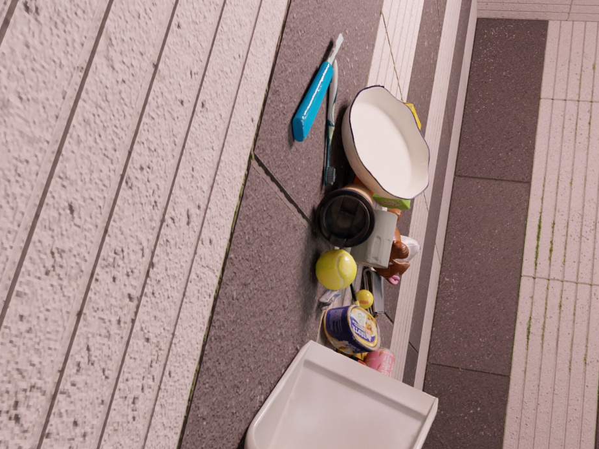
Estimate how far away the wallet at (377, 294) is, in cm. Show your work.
Edge pixels: (371, 268), (376, 315)
Actual size parallel to the image plane ≈ 10.6 cm
Size in pixels = √((376 − 371)² + (315 − 268)²) = 47 px
Focal length ≈ 590 px
Depth = focal length × actual size / size in pixels = 590 × 10.6 / 47 = 133.1 cm
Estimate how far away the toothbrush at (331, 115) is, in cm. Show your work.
Edge pixels: (334, 59), (329, 186)
Actual size parallel to the image plane ≈ 19.5 cm
Size in pixels = √((334 − 329)² + (186 − 59)²) = 127 px
Depth = focal length × actual size / size in pixels = 590 × 19.5 / 127 = 90.6 cm
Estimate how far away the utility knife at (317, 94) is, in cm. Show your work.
Edge pixels: (342, 34), (294, 139)
Actual size parallel to the image plane ≈ 16.3 cm
Size in pixels = √((342 − 294)² + (139 − 34)²) = 115 px
Depth = focal length × actual size / size in pixels = 590 × 16.3 / 115 = 83.6 cm
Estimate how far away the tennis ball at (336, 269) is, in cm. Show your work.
Edge pixels: (314, 269), (357, 269)
Actual size parallel to the image plane ≈ 6.7 cm
Size in pixels = 357 − 314 = 43 px
Depth = focal length × actual size / size in pixels = 590 × 6.7 / 43 = 91.9 cm
